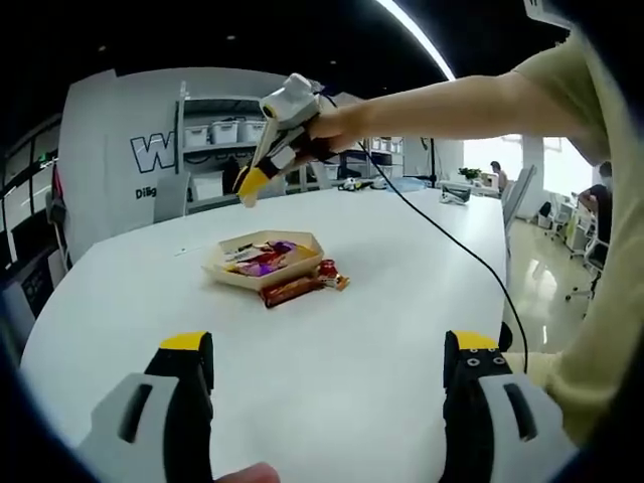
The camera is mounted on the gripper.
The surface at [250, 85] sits 234.5 cm from the camera.
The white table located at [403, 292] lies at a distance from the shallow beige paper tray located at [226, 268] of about 25.7 cm.
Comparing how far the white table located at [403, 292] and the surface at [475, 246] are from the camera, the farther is the surface at [475, 246].
